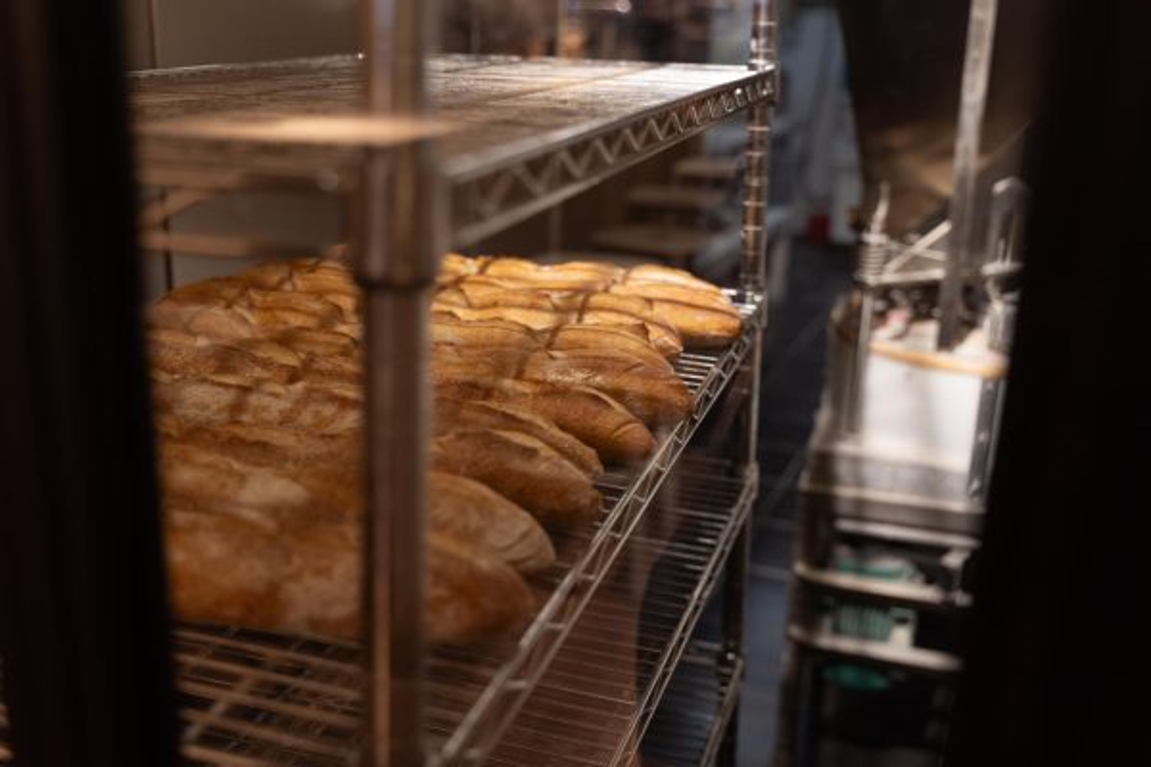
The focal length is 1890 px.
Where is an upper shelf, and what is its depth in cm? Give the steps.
Location: (472, 119)
Edge pixels: (139, 119), (766, 96)
Size in the image = √((766 − 139)² + (119 − 96)²) = 627 px
Real size ≈ 70.0 cm
Depth = focal length × real size ÷ size in the image = 1890 × 70.0 ÷ 627 = 211.0 cm
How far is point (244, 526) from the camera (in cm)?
207.9
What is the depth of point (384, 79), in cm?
164.7
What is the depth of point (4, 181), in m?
1.497
